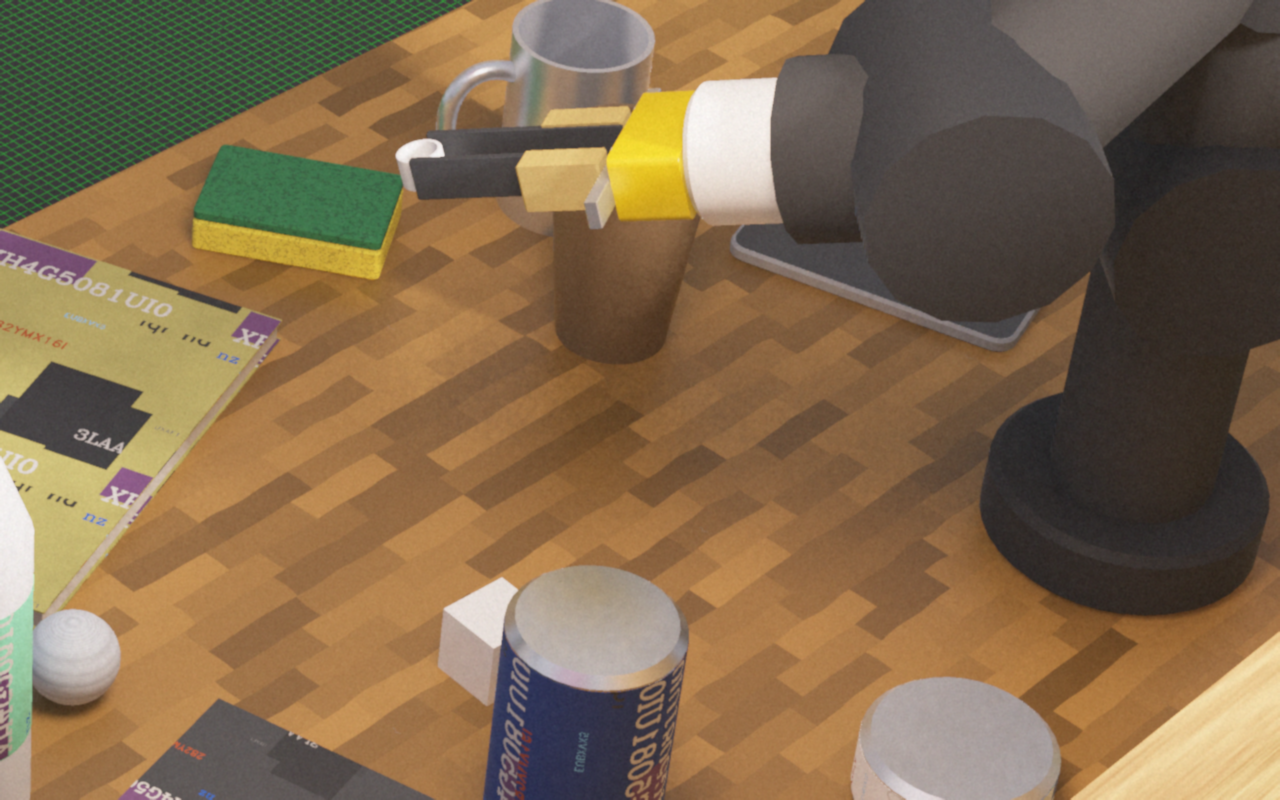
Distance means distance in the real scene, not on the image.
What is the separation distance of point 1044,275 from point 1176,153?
0.432 ft

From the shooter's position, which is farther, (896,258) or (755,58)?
(755,58)

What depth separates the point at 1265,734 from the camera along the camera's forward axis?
0.871 metres

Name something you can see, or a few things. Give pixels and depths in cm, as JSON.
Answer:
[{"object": "can", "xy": [586, 688], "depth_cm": 144.9}, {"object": "sponge", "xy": [298, 212], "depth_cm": 182.0}]

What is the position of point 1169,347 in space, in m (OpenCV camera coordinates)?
(0.228, -0.023, 1.600)

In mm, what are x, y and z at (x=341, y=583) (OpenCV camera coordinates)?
(-132, 81, 1643)

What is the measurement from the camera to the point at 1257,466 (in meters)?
1.728

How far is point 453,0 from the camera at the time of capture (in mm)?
3579

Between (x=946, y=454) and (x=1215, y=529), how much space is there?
0.471ft

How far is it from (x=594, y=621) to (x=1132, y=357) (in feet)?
0.989

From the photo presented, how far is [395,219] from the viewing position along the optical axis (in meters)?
1.848

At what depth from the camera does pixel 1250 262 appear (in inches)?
62.06

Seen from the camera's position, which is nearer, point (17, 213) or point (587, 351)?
point (587, 351)

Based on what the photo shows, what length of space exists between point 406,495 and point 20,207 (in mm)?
1612

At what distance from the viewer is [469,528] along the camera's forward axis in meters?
1.683

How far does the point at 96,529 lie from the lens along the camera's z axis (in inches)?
64.39

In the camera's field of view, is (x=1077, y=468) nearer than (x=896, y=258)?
No

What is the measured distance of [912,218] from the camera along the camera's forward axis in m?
1.439
